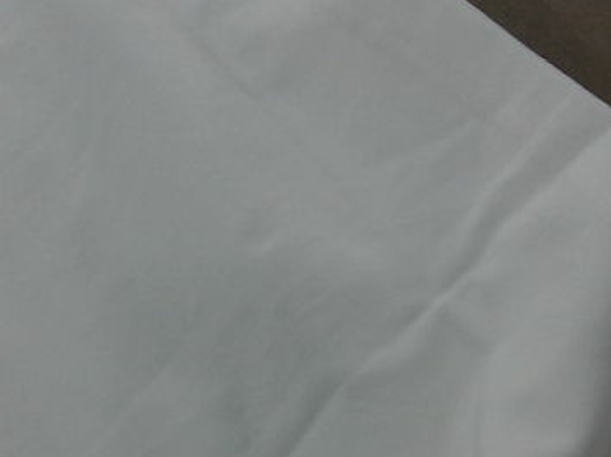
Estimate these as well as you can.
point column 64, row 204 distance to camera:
27.4 cm.
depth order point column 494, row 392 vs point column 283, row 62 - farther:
Point column 283, row 62.
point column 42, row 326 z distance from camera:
26.9 cm.
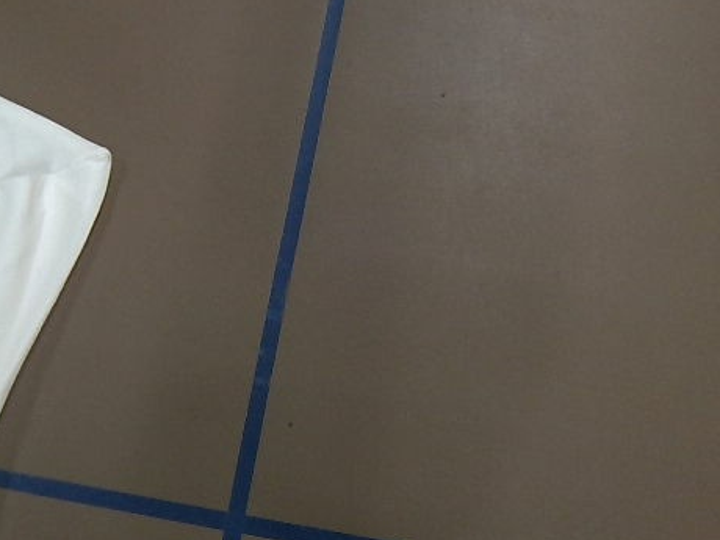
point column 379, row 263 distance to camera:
42.1 cm.
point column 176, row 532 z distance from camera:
39.6 cm.
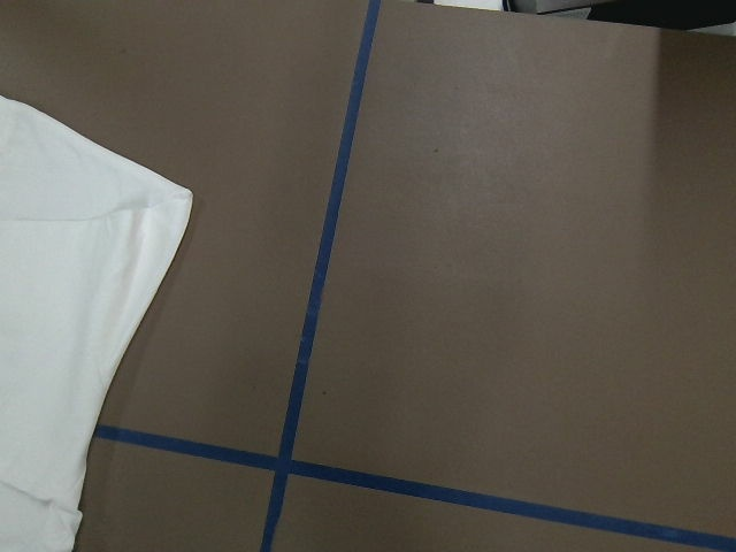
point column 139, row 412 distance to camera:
41.1 cm.
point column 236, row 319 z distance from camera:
42.2 cm.
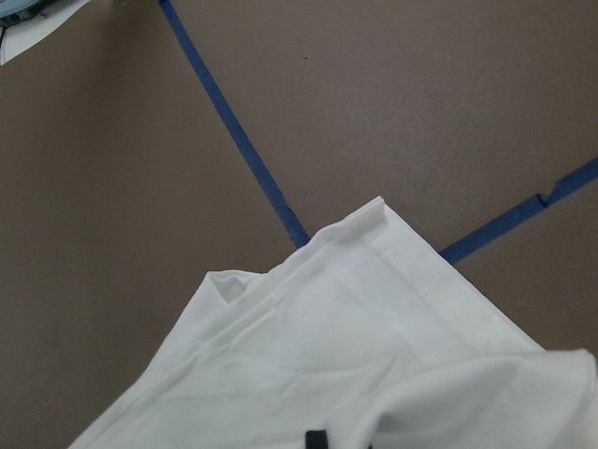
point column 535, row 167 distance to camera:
24.5 cm.
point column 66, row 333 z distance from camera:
28.6 cm.
